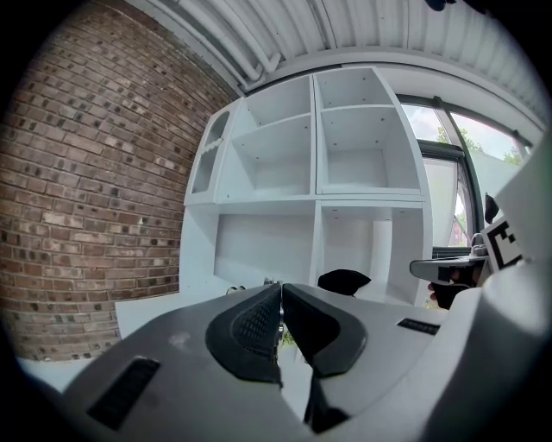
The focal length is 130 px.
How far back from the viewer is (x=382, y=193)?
0.844 ft

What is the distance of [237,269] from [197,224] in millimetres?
385

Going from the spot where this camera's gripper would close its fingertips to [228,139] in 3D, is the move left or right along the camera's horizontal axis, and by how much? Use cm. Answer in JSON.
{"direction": "left", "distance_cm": 24.7}

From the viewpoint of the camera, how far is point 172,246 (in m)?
0.666

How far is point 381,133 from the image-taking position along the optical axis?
1.210 feet

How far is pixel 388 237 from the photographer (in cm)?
47.9

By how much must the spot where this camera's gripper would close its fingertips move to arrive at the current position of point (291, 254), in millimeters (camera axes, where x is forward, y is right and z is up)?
(566, 60, -125)

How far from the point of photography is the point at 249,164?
26.55 inches

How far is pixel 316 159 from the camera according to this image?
346 mm

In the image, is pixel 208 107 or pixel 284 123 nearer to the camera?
pixel 284 123

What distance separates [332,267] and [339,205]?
390mm

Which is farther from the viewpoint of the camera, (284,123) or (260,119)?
(260,119)

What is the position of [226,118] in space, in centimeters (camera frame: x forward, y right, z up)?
(59.7, -29.7, 57.6)

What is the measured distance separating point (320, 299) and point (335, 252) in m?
0.567

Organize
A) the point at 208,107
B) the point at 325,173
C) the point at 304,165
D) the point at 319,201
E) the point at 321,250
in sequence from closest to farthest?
the point at 319,201 → the point at 321,250 → the point at 325,173 → the point at 304,165 → the point at 208,107

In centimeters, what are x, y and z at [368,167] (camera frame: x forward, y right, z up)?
(48.7, 39.6, 23.7)

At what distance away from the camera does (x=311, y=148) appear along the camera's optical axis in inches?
14.02

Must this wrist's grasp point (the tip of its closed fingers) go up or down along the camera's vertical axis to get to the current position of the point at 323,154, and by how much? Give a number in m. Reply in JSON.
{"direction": "up", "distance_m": 0.256}

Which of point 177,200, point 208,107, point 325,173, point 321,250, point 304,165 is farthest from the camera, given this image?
point 208,107

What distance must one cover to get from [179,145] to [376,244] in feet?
4.035

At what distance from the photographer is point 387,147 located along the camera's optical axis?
15.29 inches

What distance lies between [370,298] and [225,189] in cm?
63.9

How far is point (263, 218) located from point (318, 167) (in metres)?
0.507

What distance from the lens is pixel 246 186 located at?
0.665m

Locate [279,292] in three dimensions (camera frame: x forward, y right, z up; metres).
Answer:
(0.099, 0.001, -0.059)

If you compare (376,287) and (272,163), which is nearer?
(376,287)

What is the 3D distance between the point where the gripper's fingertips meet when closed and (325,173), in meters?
0.394
